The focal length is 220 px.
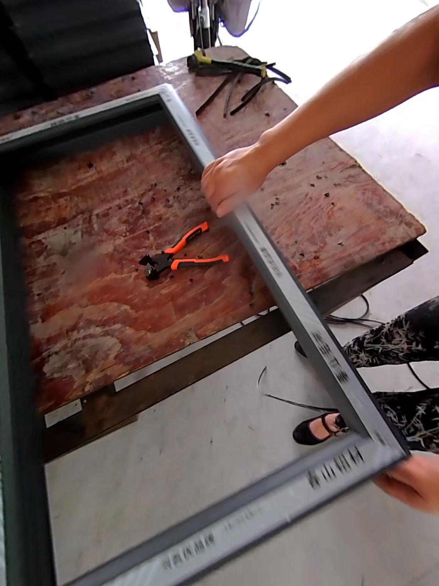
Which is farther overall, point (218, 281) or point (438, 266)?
point (438, 266)

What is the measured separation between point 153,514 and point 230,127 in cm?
138.1

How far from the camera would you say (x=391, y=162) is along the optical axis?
1.52 m

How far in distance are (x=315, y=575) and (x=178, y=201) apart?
150.3 centimetres

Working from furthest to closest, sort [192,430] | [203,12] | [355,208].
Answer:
[203,12]
[192,430]
[355,208]

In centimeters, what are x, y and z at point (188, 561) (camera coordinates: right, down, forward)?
(-3.3, 28.5, 22.8)

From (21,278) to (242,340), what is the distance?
479 mm

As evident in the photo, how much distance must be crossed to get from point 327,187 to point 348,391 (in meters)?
0.45

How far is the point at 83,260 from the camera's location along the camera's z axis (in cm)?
46.8

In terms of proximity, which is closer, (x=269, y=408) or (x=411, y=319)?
(x=411, y=319)

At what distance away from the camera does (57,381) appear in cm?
37.4

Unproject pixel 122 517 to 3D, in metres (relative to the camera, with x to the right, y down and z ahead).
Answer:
(-0.388, 0.898, 0.859)

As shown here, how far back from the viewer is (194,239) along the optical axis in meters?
0.46

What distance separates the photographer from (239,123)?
60.9 cm

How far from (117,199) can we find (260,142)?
1.176 feet

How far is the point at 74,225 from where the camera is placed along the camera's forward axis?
0.50m

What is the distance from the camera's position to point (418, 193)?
1534 millimetres

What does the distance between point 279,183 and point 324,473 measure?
537 millimetres

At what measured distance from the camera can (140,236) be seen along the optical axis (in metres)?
0.48

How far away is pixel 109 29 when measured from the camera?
3.077 feet

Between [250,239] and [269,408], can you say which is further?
[269,408]

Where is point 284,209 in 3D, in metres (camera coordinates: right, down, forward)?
(0.147, -0.188, 0.486)

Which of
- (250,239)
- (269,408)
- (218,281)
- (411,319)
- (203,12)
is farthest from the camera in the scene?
(203,12)
